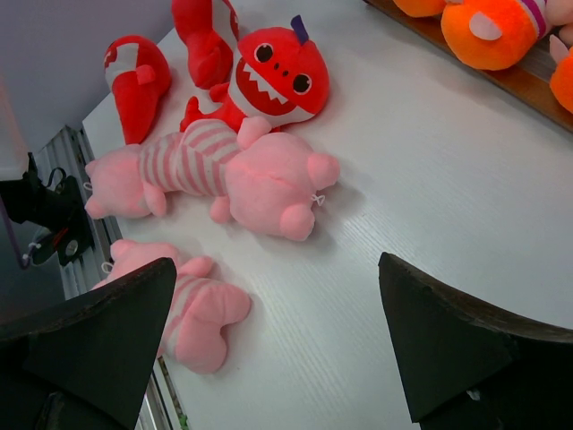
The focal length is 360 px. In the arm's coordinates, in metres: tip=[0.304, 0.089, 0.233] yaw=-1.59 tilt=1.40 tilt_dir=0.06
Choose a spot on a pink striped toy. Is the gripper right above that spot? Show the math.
Pink striped toy: pixel (206, 305)
Spot straight below the gripper: (383, 343)
Gap right in the picture ≈ -0.158 m
Gap up in the picture ≈ 0.041 m
Picture right, in the arm's axes = (cos(yaw), sin(yaw)) = (cos(-1.59), sin(-1.59)) = (-0.019, -1.000)
Picture up, in the arm's axes = (-sin(yaw), cos(yaw)) = (1.000, -0.019)
Move = gap right × picture right + gap up × picture up = -0.158 × (-0.019, -1.000) + 0.041 × (1.000, -0.019) = (0.044, 0.157) m
New position = tip + move = (0.304, 0.089) + (0.044, 0.157) = (0.348, 0.246) m
Distance to move = √(0.044² + 0.157²) = 0.163 m
Lined up (within 0.02 m)? 0.163 ≥ 0.02, so no
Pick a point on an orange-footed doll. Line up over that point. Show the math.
Orange-footed doll: pixel (490, 33)
Spot straight below the gripper: (383, 343)
Gap right in the picture ≈ 0.142 m
Gap up in the picture ≈ 0.221 m
Picture right, in the arm's axes = (cos(yaw), sin(yaw)) = (cos(-1.59), sin(-1.59)) = (-0.019, -1.000)
Picture up, in the arm's axes = (-sin(yaw), cos(yaw)) = (1.000, -0.019)
Move = gap right × picture right + gap up × picture up = 0.142 × (-0.019, -1.000) + 0.221 × (1.000, -0.019) = (0.218, -0.146) m
New position = tip + move = (0.304, 0.089) + (0.218, -0.146) = (0.522, -0.057) m
Distance to move = √(0.218² + (-0.146)²) = 0.262 m
Lined up before moving (within 0.02 m)? 0.262 ≥ 0.02, so no
